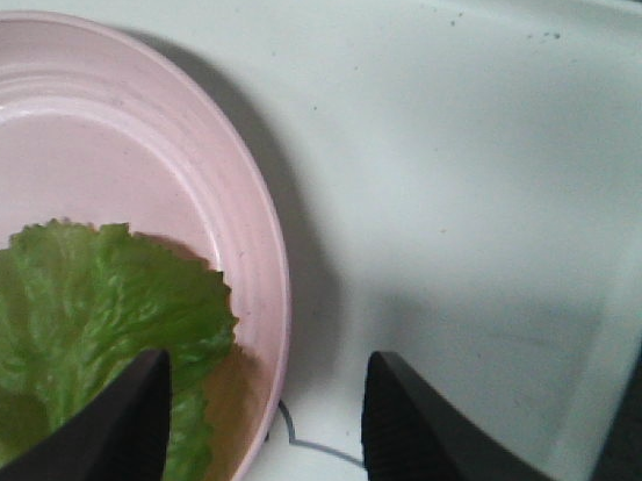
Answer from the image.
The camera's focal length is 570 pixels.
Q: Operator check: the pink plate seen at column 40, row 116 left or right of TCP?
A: left
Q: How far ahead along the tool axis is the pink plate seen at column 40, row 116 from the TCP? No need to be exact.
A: 5 in
